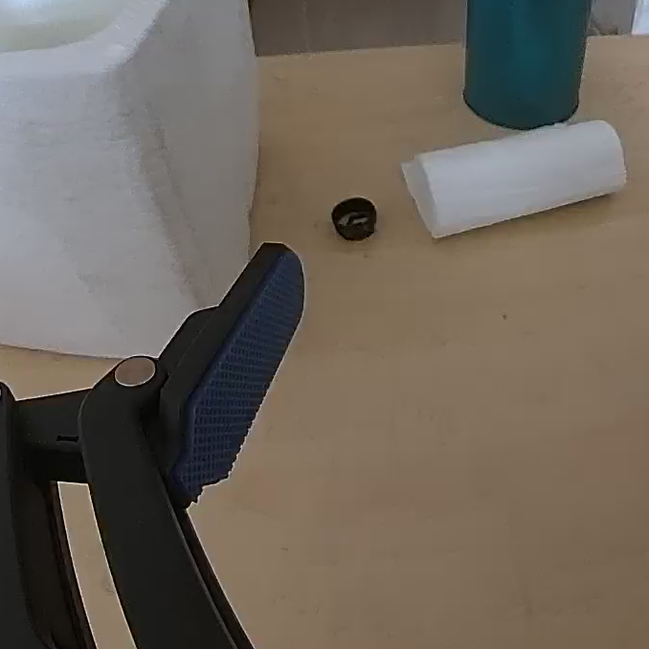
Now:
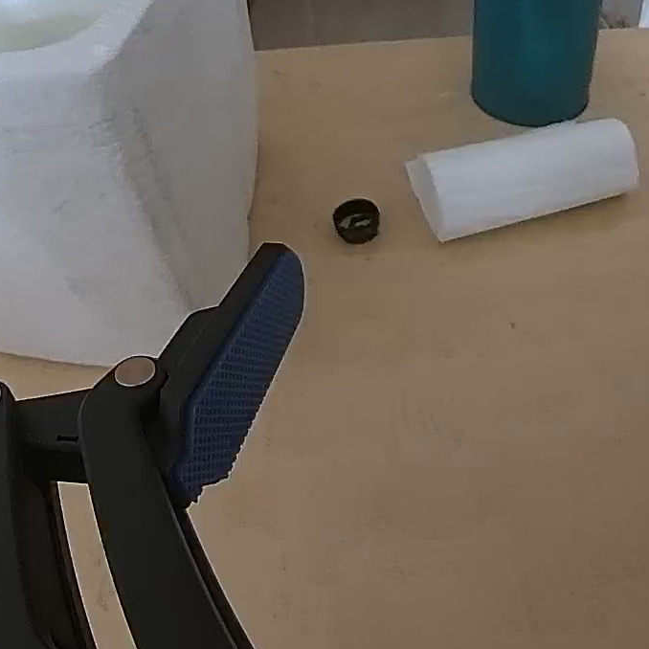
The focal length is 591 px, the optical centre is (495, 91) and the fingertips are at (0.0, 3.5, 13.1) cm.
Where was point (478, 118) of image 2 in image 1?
[471, 121]
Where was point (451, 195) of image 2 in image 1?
[446, 195]
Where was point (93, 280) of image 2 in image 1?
[104, 273]
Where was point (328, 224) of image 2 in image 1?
[327, 222]
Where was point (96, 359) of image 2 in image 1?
[103, 352]
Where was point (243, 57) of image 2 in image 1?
[245, 62]
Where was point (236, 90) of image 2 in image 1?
[239, 93]
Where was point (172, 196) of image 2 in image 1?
[181, 192]
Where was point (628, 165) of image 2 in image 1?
[616, 165]
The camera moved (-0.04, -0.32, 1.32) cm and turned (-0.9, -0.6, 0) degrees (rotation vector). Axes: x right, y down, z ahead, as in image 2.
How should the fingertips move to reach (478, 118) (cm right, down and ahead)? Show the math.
Same point in image 1: (471, 121)
Lens distortion: small
With the camera's turn undone = (471, 121) rotated by (0.9, 0.6, 0) degrees = (477, 112)
Disparity in y = 112 − 118 = -6 px, too small to triangulate
Depth by eye ≈ 39.7 cm
Right of the camera = (x − centre x) × depth / focal length = (478 − 495) × 39.7 / 591 = -1.1 cm
Down from the camera = (y − centre y) × depth / focal length = (118 − 91) × 39.7 / 591 = 1.8 cm
Offset = (right, down, depth) − fingertips = (-1.1, 1.8, 39.7) − (0.0, 3.5, 13.1) = (-1.1, -1.7, 26.6) cm
Would the fingertips close on that exact spot? no
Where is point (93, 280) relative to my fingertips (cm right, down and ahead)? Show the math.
Same point in image 1: (104, 273)
Lens distortion: too large to triangulate
Depth by eye ≈ 18.0 cm
Right of the camera ≈ -15.5 cm
Down from the camera ≈ 7.3 cm
Offset = (right, down, depth) − fingertips = (-15.5, 7.3, 18.0) − (0.0, 3.5, 13.1) = (-15.5, 3.8, 4.9) cm
Would the fingertips close on that exact spot? no
